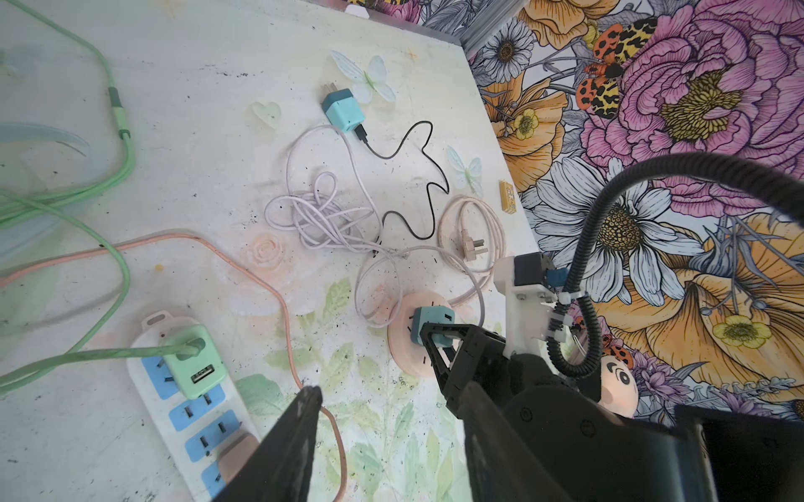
- The teal plug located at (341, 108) is the destination. Which way should the green adapter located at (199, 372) be pushed: left or right?
- right
- camera-relative depth of the teal plug versus the green adapter: closer or farther?
- farther
- To put the teal plug at the green adapter, which way in the frame must it move? Answer with up or down.
- down
